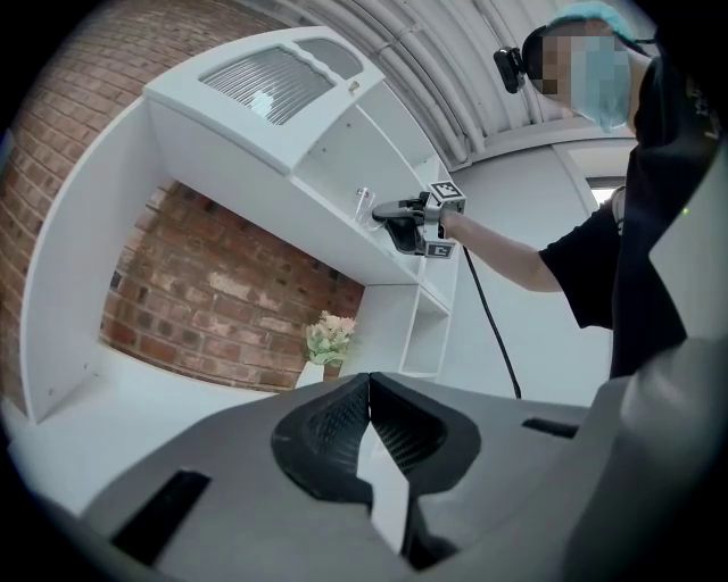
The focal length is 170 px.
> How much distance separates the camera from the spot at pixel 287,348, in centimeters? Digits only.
52.7
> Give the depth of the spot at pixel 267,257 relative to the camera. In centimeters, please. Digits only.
48.5
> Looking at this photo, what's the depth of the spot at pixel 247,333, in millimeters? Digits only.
445
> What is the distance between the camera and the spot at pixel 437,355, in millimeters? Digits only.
628
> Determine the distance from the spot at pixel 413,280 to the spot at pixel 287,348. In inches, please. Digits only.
18.0
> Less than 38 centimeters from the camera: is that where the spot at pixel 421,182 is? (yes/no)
No
